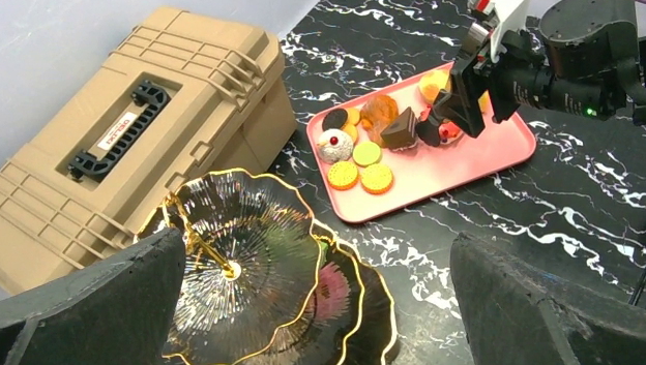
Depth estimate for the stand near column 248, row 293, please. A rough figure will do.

roughly 36 centimetres

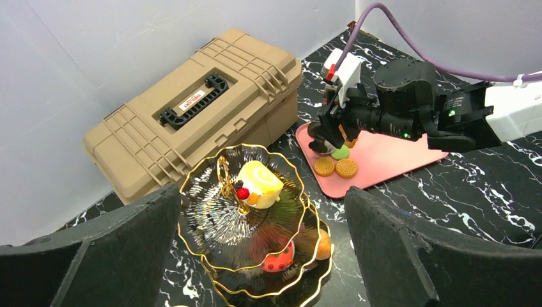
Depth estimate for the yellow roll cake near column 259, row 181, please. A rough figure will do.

roughly 34 centimetres

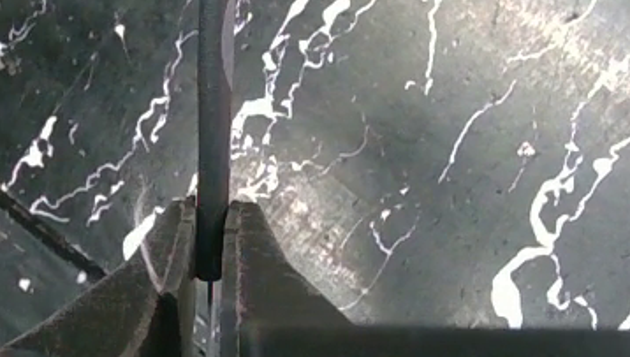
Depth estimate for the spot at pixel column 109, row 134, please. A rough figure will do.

roughly 35 centimetres

